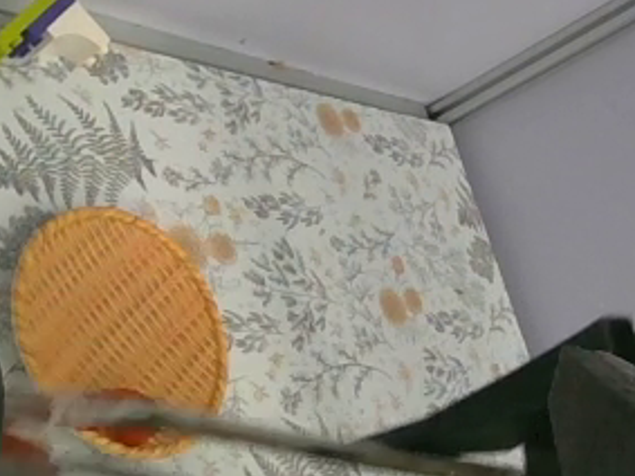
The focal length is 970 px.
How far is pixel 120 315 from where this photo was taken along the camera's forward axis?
2.183ft

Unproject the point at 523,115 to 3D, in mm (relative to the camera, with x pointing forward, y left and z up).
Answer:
(1167, -247, 146)

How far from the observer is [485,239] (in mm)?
1151

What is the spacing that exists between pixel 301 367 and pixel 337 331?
0.227 ft

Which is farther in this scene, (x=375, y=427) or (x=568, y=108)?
(x=568, y=108)

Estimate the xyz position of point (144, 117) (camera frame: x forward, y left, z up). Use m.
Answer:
(0.780, 0.140, 0.097)

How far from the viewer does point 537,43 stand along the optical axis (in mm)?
1121

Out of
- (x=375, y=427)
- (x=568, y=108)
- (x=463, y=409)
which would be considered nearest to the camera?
(x=463, y=409)

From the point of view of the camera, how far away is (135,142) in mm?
762

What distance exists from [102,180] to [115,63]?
0.118m

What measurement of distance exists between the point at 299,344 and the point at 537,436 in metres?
0.489

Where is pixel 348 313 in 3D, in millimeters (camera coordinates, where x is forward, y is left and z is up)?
(885, -28, -69)

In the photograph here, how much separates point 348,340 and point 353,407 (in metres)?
0.064

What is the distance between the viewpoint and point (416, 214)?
1.051 metres

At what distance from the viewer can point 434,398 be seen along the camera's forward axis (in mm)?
936

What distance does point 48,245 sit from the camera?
24.70 inches

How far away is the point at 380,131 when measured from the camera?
1061 mm

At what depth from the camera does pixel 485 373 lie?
102.7 centimetres

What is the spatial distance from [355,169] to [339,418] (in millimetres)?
284

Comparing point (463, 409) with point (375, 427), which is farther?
point (375, 427)

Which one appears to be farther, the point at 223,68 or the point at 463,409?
the point at 223,68

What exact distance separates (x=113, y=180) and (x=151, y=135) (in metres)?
0.068

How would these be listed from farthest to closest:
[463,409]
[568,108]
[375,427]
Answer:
[568,108] > [375,427] > [463,409]
